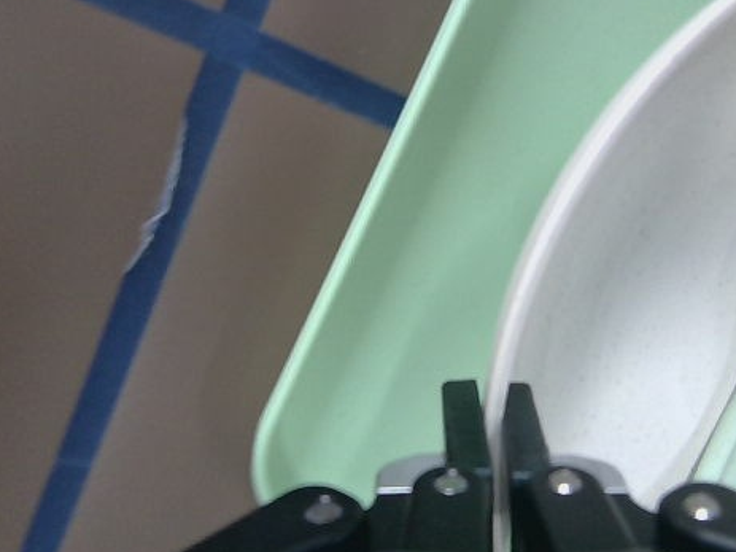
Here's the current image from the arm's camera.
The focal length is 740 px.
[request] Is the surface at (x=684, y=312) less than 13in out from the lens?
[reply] yes
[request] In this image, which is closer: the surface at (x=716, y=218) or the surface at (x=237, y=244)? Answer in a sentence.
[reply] The surface at (x=716, y=218) is closer to the camera.
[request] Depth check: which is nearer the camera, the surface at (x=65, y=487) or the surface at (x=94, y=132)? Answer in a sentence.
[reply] I'd say the surface at (x=94, y=132).
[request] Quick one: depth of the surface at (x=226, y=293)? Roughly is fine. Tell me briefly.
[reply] Somewhere near 8in.
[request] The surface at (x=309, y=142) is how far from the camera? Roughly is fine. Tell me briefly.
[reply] 8in.
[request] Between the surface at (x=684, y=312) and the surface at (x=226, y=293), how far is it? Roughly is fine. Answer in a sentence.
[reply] I get 5in.
